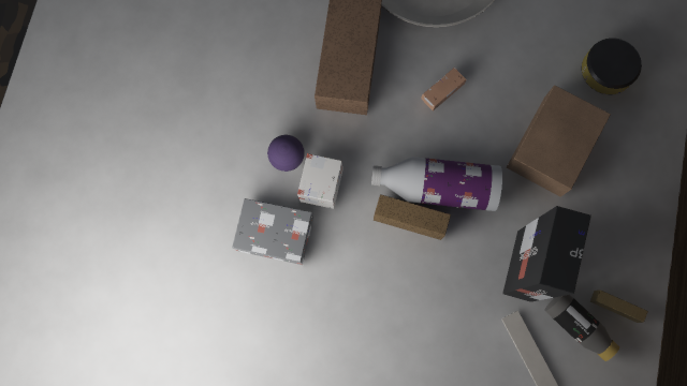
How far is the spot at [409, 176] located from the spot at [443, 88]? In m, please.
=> 0.172 m
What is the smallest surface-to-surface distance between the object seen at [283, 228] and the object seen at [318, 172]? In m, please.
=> 0.019 m
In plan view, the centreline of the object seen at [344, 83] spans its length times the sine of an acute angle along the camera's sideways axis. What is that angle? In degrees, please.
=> 12 deg
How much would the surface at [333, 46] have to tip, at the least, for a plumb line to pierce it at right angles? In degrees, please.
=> 0 deg
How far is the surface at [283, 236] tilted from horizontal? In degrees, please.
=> 0 deg
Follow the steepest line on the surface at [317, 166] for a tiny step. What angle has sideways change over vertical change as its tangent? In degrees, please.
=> 90 deg
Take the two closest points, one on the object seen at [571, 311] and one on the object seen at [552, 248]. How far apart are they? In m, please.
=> 0.021 m
